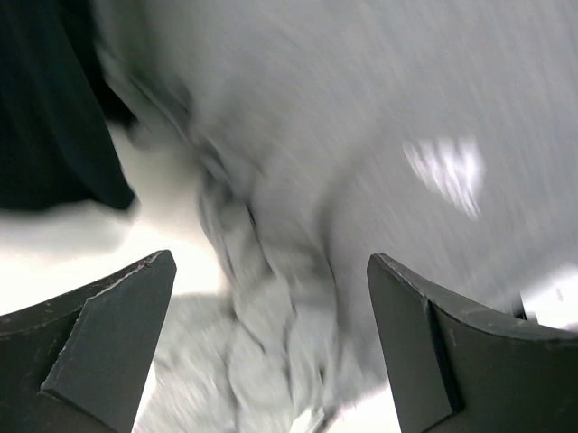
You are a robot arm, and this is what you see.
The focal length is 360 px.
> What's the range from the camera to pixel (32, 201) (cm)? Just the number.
27.2
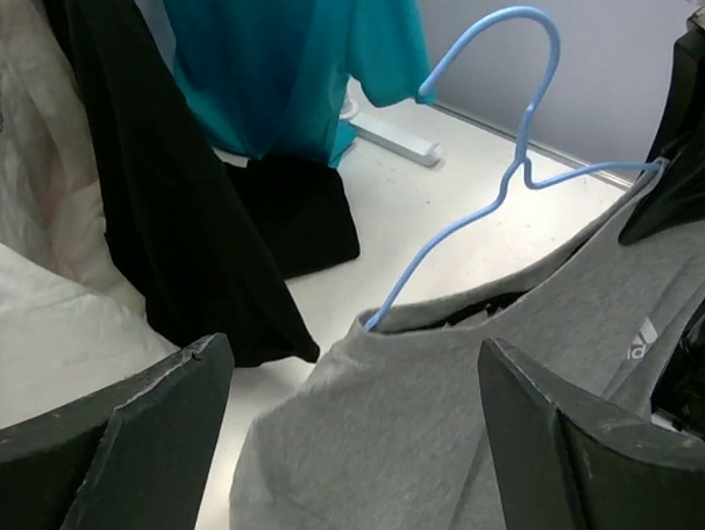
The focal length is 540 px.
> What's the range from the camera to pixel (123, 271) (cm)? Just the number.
61.9
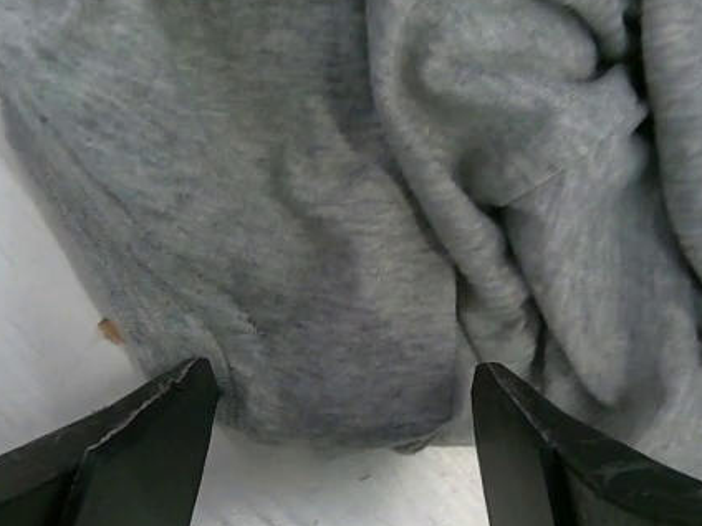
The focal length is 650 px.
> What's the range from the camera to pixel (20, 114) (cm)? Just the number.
13.2
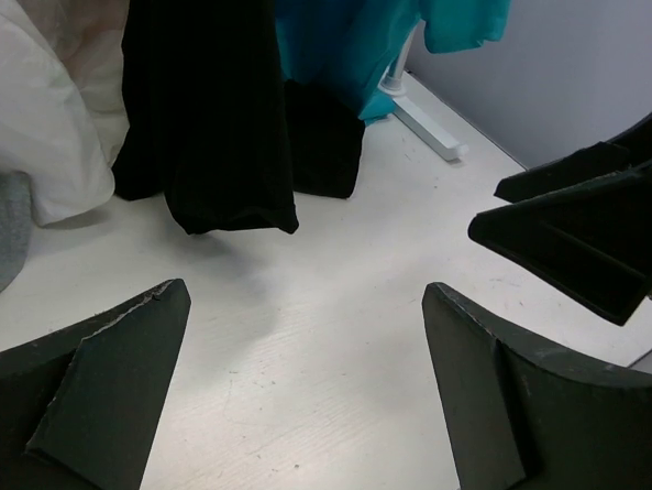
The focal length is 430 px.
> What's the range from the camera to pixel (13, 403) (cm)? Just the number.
6.7
